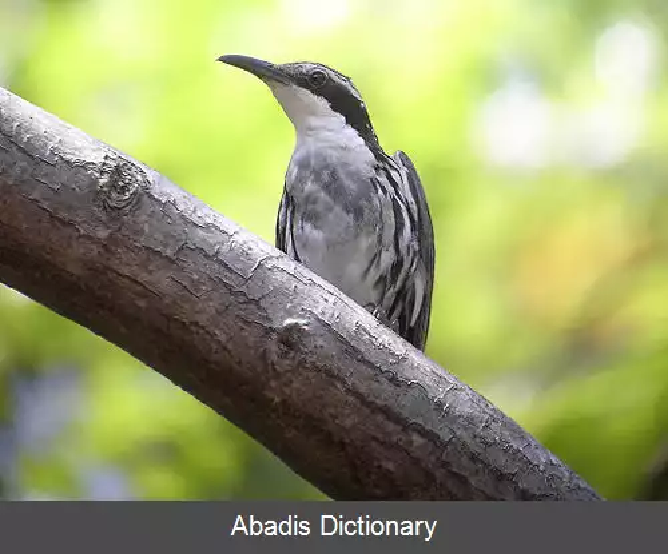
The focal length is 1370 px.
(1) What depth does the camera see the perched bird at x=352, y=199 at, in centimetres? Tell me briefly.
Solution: About 40.0 cm.
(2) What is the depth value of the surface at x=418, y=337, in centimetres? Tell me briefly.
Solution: 41.3 cm.
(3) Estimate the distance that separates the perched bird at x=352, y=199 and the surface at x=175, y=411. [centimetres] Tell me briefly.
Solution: 8.5 cm
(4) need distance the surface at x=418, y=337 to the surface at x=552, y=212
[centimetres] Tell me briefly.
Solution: About 6.1 cm apart.
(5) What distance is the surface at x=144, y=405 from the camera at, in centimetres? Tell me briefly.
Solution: About 41.7 cm from the camera.
